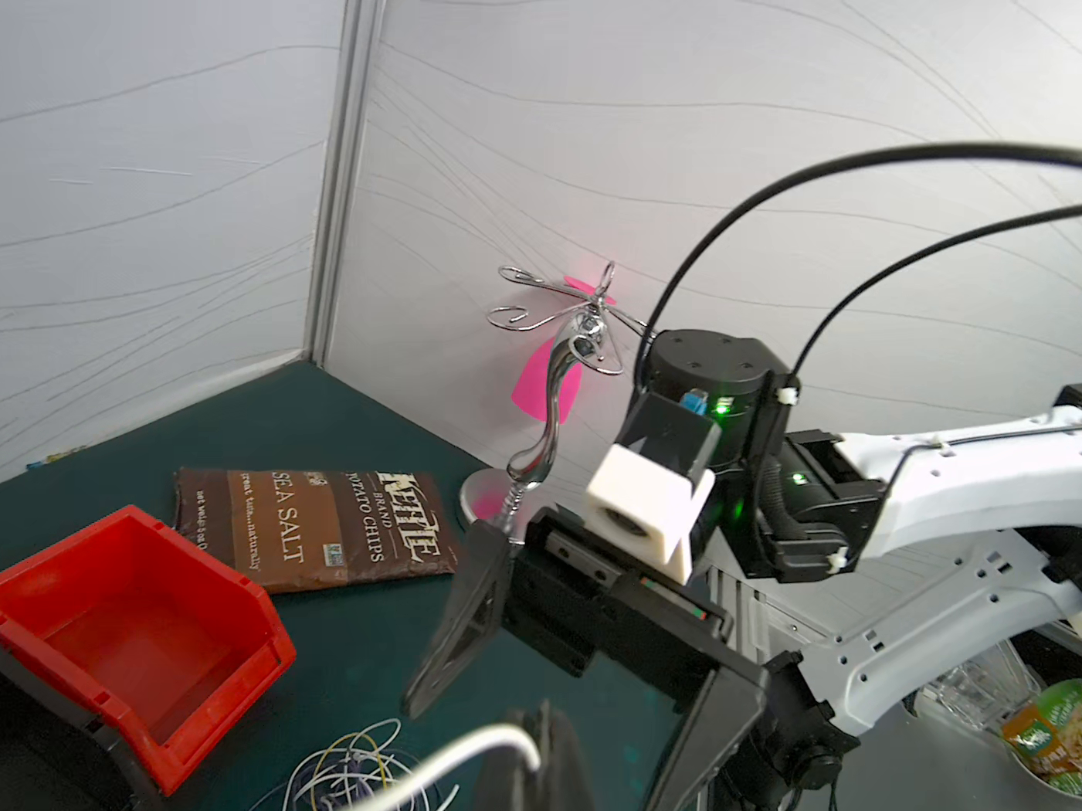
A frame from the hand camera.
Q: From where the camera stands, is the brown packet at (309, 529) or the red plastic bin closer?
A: The red plastic bin, I think.
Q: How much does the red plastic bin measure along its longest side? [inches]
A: I'd put the red plastic bin at 7.1 inches.
